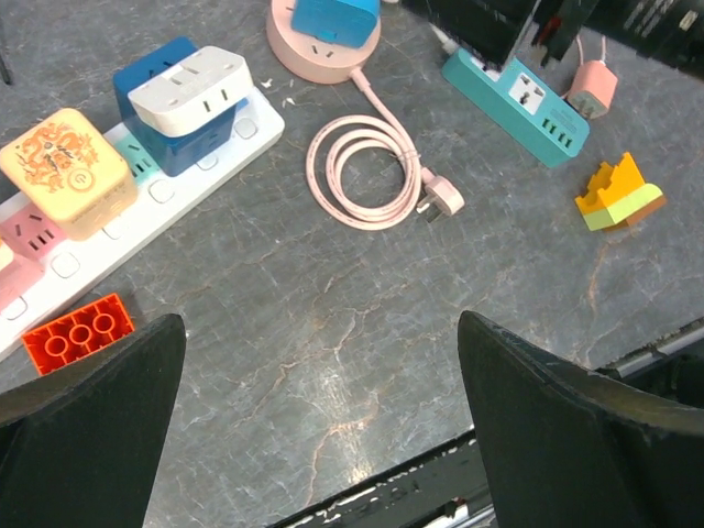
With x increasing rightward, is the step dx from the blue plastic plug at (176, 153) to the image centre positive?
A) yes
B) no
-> A
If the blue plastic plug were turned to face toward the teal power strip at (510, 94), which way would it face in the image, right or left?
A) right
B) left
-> A
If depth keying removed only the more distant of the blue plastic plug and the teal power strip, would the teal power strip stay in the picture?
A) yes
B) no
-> B
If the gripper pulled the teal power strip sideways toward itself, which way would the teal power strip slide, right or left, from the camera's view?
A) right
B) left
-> B
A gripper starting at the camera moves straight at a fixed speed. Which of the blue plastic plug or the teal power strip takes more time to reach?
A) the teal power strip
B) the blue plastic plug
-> A
